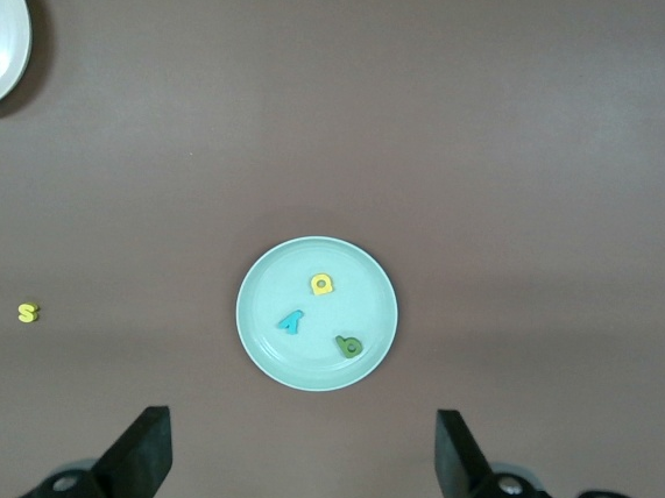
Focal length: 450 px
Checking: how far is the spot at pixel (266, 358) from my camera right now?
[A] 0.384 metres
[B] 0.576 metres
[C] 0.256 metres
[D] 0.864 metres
[B]
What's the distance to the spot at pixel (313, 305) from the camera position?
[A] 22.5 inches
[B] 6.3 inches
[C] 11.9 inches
[A]
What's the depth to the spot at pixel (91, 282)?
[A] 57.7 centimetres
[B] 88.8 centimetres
[A]
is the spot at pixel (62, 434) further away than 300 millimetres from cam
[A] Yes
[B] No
[A]
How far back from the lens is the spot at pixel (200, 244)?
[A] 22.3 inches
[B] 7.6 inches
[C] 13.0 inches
[A]
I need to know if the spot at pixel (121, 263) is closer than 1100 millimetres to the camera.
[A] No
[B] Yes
[B]
